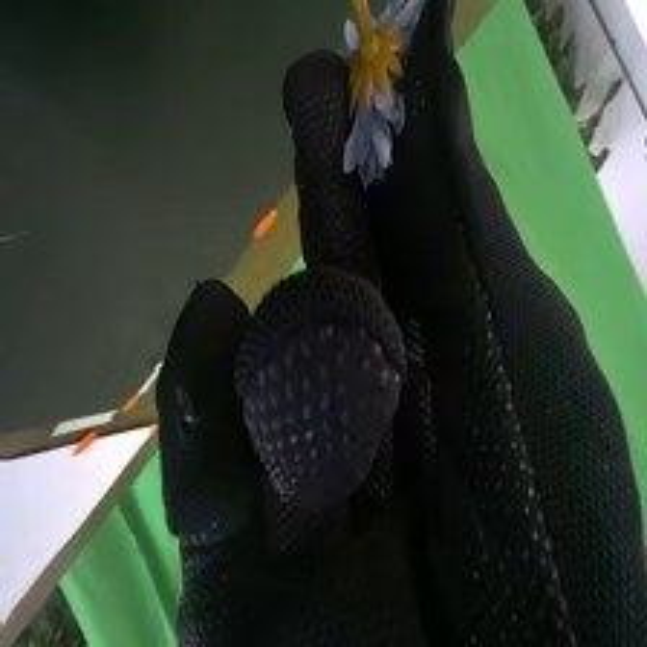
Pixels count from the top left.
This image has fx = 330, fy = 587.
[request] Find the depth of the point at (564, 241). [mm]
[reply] approximately 1010 mm
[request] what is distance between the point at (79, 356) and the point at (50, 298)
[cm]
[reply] approximately 3.8 cm
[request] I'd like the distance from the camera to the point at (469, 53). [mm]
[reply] approximately 1081 mm
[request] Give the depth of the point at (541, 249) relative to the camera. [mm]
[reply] approximately 1009 mm
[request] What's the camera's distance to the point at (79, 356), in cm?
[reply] approximately 14.9 cm
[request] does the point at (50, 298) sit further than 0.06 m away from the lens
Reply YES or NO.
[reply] YES
